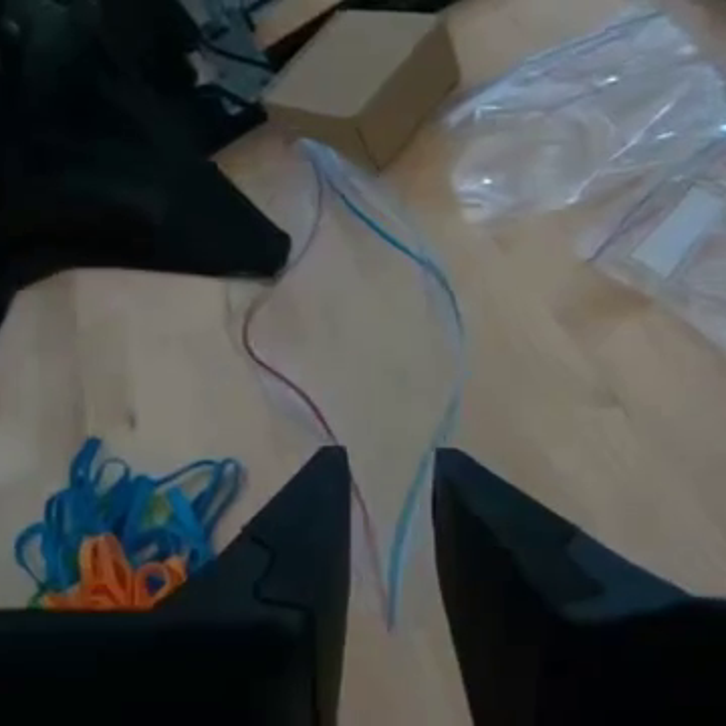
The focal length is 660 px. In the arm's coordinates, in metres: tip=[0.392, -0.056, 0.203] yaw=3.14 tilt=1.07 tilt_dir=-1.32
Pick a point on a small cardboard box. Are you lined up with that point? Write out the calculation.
Small cardboard box: pixel (366, 81)
Going straight down, the gripper lands at: (563, 700)
Gap right in the image: about -0.039 m
Gap up in the image: about 0.375 m
Image right, in the arm's axes = (cos(yaw), sin(yaw)) = (cos(3.14), sin(3.14)) = (-1.000, 0.002)
Image up, in the arm's axes = (-sin(yaw), cos(yaw)) = (-0.002, -1.000)
Move = gap right * image right + gap up * image up = -0.039 * (-1.000, 0.002) + 0.375 * (-0.002, -1.000) = (0.038, -0.375) m
Target = tip + move = (0.392, -0.056) + (0.038, -0.375) = (0.430, -0.431) m
Length of the move = sqrt(0.038^2 + (-0.375)^2) = 0.377 m
Lined up (within 0.02 m)? 0.377 >= 0.02, so no
